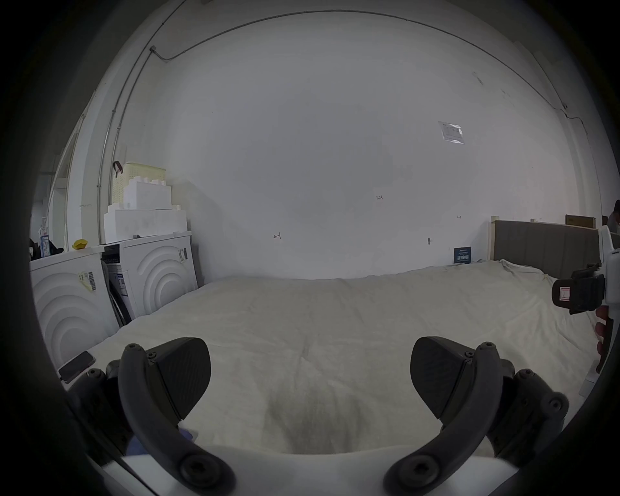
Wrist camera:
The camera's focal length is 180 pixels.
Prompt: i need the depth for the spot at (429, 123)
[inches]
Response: Roughly 36.1 inches.

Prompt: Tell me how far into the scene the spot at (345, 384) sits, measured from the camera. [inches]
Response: Roughly 12.0 inches.

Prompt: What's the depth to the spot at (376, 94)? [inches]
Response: Roughly 36.4 inches.

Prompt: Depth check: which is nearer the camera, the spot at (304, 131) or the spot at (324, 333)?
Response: The spot at (324, 333).

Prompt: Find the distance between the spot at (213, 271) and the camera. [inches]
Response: Roughly 47.9 inches.

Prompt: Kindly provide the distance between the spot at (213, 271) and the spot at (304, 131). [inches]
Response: Roughly 45.3 inches.

